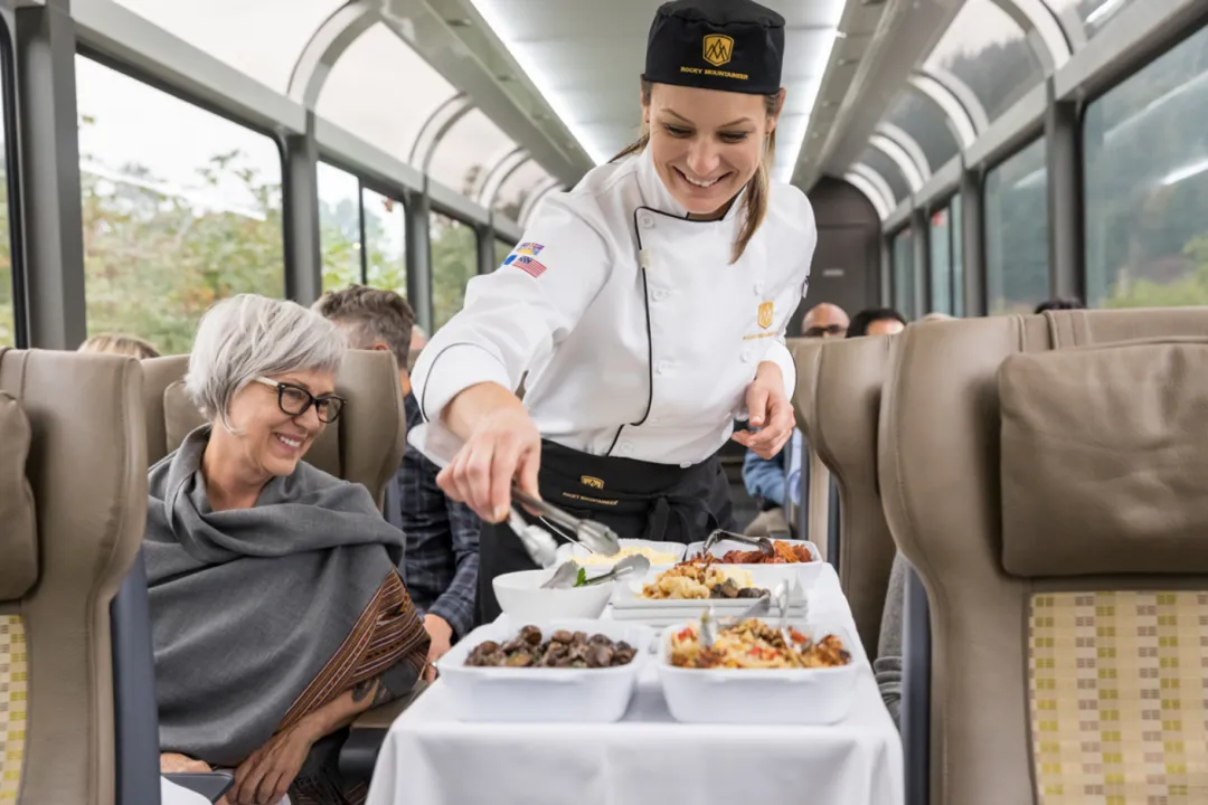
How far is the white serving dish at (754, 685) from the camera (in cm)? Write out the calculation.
Edge pixels: (658, 671), (857, 671)
Physical size ≈ 21.3 cm
Size in pixels = 857 - 658 = 199 px
Focal length ≈ 1200 px
Distance = focal length · physical size / size in pixels = 1200 · 21.3 / 199 = 128.4 cm
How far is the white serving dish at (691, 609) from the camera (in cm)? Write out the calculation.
Edge pixels: (610, 599), (806, 588)
Physical size ≈ 28.2 cm
Size in pixels = √((806 - 610)² + (599 - 588)²) = 196 px
Distance = focal length · physical size / size in pixels = 1200 · 28.2 / 196 = 172.7 cm
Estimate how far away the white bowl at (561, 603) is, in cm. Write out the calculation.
Edge pixels: (495, 595), (614, 586)
Physical size ≈ 16.9 cm
Size in pixels = √((614 - 495)² + (595 - 586)²) = 119 px
Distance = focal length · physical size / size in pixels = 1200 · 16.9 / 119 = 170.4 cm
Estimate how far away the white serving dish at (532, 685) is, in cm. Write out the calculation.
Edge pixels: (438, 665), (644, 665)
Physical size ≈ 22.6 cm
Size in pixels = 644 - 438 = 206 px
Distance = focal length · physical size / size in pixels = 1200 · 22.6 / 206 = 131.7 cm
